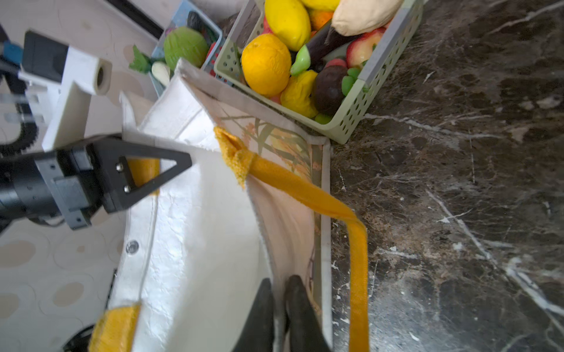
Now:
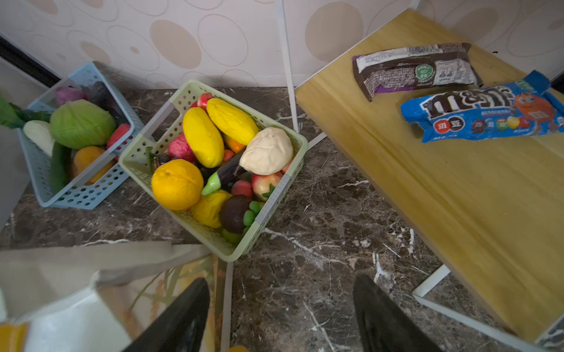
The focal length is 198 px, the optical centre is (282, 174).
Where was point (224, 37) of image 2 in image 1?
out of view
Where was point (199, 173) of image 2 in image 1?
[286, 47]
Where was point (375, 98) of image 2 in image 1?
out of view
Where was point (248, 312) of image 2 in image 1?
[349, 203]
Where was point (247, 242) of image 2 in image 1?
[347, 108]
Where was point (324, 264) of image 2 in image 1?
[460, 143]
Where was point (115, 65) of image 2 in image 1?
out of view
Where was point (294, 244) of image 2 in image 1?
[409, 125]
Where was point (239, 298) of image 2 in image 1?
[337, 189]
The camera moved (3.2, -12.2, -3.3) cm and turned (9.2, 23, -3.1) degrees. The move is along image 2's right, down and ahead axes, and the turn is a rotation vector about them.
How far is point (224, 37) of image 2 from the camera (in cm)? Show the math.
Same point in image 1: out of view, so can't triangulate
Estimated depth ≈ 40.3 cm
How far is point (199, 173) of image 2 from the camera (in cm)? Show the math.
Same point in image 1: (286, 47)
Lens distortion: small, but non-square pixels can throw off triangulation
Estimated depth ≈ 31.2 cm
